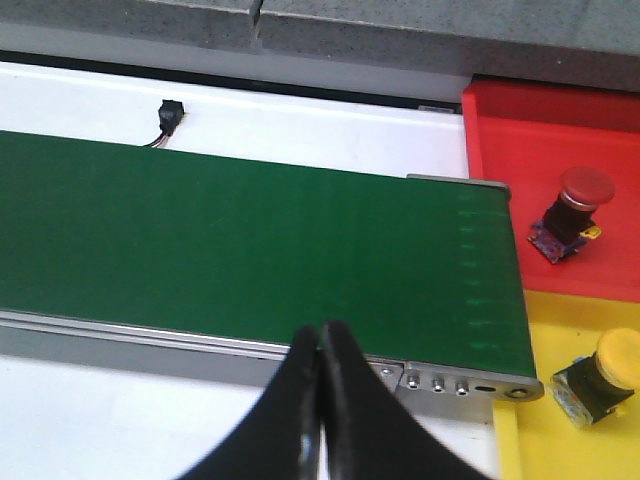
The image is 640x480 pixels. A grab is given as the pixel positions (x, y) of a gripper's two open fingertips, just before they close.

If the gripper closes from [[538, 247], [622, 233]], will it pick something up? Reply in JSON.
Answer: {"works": false, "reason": "slips"}

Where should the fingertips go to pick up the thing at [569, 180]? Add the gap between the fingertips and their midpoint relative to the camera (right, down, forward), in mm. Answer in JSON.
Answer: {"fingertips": [[535, 190], [608, 229]], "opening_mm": 60, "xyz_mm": [200, -15, 390]}

